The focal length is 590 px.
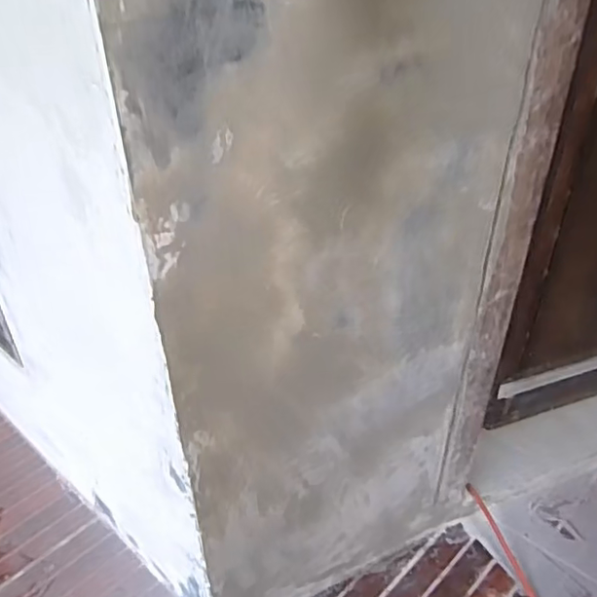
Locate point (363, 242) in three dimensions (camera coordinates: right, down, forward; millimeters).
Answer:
(55, -47, 519)

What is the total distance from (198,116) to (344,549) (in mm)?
620

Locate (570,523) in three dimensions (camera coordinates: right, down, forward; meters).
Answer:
(0.414, 0.346, 0.904)

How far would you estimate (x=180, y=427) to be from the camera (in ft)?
1.701

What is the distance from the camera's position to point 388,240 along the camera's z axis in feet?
1.748

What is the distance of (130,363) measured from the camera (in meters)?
0.529

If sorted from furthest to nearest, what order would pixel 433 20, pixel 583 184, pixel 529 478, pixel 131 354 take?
1. pixel 529 478
2. pixel 583 184
3. pixel 131 354
4. pixel 433 20

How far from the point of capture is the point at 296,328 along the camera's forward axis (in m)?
0.528

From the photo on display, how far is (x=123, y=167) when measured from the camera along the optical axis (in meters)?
0.389

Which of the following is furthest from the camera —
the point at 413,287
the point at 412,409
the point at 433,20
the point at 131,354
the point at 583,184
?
the point at 583,184

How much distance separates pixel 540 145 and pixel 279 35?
0.958ft

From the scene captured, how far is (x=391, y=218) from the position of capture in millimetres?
523

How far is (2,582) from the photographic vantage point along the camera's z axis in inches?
31.89

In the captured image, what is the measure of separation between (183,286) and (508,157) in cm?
32.2

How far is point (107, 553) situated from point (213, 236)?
645 mm

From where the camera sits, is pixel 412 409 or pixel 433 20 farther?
pixel 412 409

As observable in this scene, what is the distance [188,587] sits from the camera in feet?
2.389

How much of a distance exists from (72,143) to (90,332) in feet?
0.698

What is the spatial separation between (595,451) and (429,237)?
653mm

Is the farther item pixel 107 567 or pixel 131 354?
pixel 107 567

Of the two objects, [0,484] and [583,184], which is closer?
[583,184]

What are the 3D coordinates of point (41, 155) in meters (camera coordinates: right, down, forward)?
(-0.209, -0.116, 0.473)

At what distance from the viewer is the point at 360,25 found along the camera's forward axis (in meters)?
0.420
